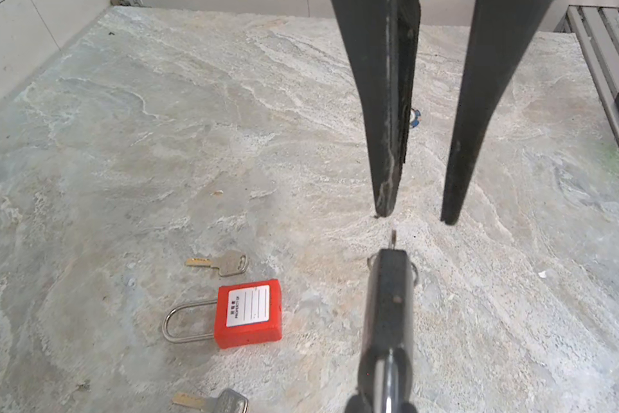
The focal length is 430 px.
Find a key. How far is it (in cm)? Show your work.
Position in the image: (227, 407)
Edge pixels: (187, 407), (248, 402)
Apparent size = √((248 - 187)² + (407 - 402)²) = 61 px
Physical size ≈ 4.2 cm
Distance = focal length × physical size / apparent size = 430 × 4.2 / 61 = 29.6 cm
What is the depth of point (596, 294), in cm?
34.7
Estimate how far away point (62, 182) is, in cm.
43.5
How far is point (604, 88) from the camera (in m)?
0.528
